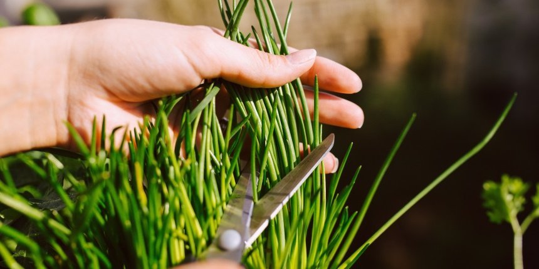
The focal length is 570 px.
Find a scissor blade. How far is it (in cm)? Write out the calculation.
Position in the image: (286, 189)
Opposite edges: (245, 243), (333, 135)
Size in the image = √((333 - 245)² + (243 - 135)²) = 139 px
Real size ≈ 7.0 cm
Depth = focal length · real size / size in the image = 570 · 7.0 / 139 = 28.7 cm
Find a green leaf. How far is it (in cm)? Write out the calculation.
Position in the image: (504, 198)
Opposite edges: (489, 218), (520, 178)
Size in the image = √((520 - 489)² + (218 - 178)²) = 51 px
Real size ≈ 2.8 cm
Depth = focal length · real size / size in the image = 570 · 2.8 / 51 = 31.3 cm
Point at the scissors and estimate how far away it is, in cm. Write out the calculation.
Position in the image: (261, 213)
Opposite edges: (206, 258), (334, 135)
Size in the image = √((334 - 206)² + (258 - 135)²) = 178 px
Real size ≈ 8.8 cm
Depth = focal length · real size / size in the image = 570 · 8.8 / 178 = 28.2 cm
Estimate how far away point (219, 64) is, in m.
0.317
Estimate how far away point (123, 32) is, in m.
0.330
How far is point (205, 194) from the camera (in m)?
0.272
